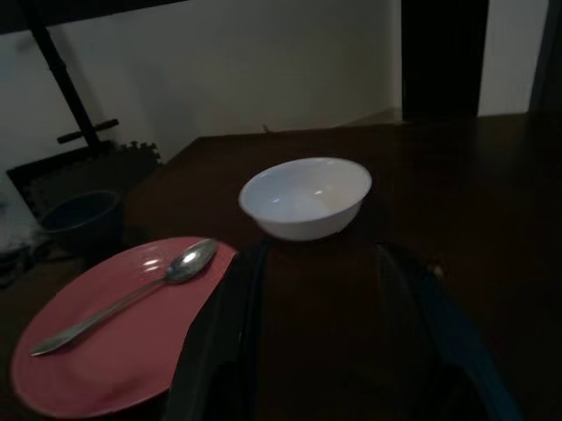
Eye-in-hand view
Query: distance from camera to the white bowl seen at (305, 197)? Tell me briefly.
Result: The camera is 442 millimeters from the white bowl seen at (305, 197).
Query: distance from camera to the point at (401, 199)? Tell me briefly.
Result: The camera is 423 millimeters from the point at (401, 199).
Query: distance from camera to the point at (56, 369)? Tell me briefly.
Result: The camera is 273 millimeters from the point at (56, 369).
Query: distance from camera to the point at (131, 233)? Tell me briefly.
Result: The camera is 459 millimeters from the point at (131, 233).
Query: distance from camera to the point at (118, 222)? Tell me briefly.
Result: The camera is 451 millimeters from the point at (118, 222).
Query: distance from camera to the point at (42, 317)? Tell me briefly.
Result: The camera is 319 millimeters from the point at (42, 317).
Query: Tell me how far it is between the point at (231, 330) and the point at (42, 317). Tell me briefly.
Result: It comes to 333 millimeters.
